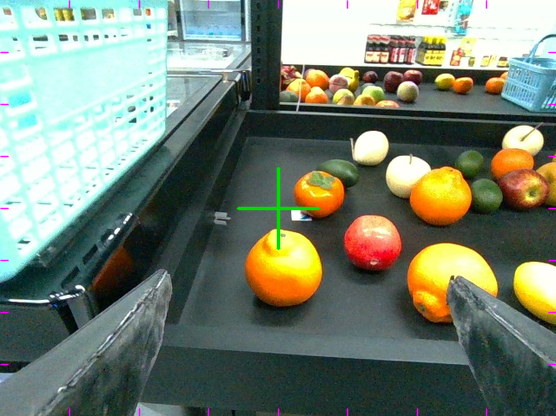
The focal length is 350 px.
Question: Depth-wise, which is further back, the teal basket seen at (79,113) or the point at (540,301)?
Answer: The point at (540,301).

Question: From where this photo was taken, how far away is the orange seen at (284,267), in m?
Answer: About 0.401m.

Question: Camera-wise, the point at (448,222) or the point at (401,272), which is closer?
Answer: The point at (401,272).

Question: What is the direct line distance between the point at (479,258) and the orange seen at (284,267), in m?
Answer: About 0.235m.

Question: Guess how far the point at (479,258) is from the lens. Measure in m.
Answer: About 0.414m.

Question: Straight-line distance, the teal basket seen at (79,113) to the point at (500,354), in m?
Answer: About 0.307m.

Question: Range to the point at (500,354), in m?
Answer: About 0.079m.

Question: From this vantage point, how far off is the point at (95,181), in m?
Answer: About 0.310m.

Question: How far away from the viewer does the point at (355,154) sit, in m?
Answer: About 0.821m.

